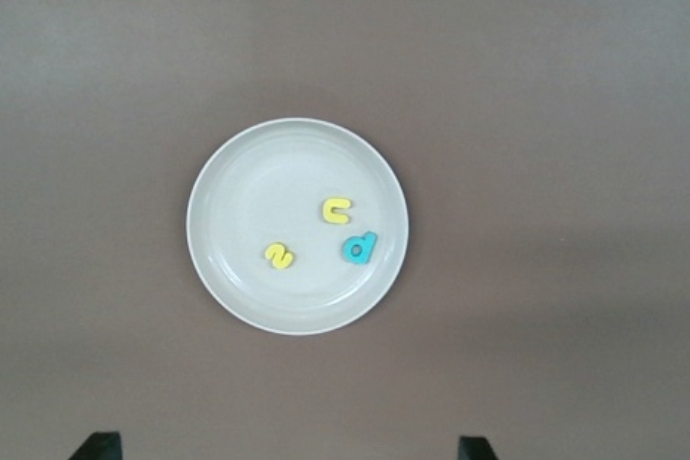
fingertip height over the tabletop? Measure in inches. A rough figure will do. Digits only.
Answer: 15
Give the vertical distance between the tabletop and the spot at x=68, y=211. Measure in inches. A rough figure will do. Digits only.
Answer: 0
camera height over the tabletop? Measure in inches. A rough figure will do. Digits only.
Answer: 21
